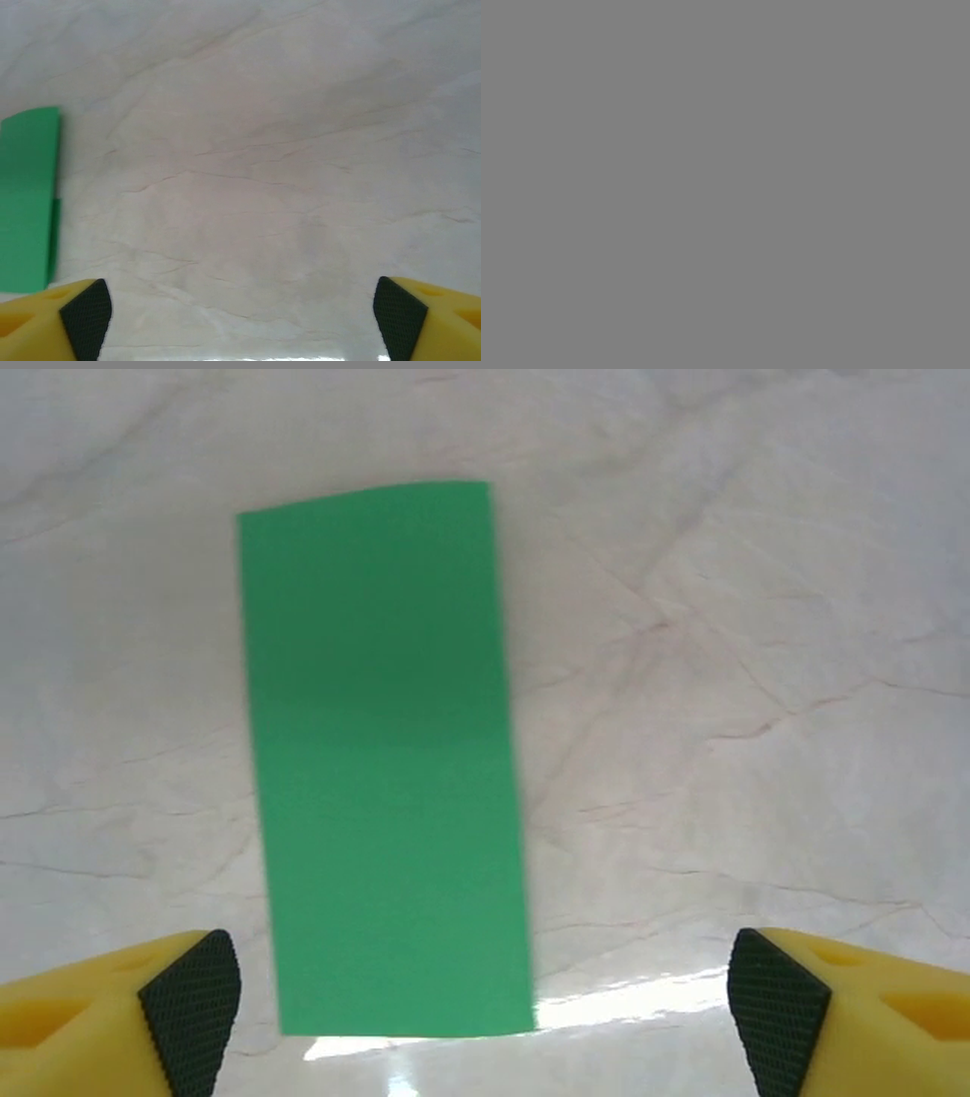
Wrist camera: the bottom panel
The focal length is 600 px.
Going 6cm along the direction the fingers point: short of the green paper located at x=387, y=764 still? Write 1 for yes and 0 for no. 1
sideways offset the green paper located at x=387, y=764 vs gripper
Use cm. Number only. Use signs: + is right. -3.3
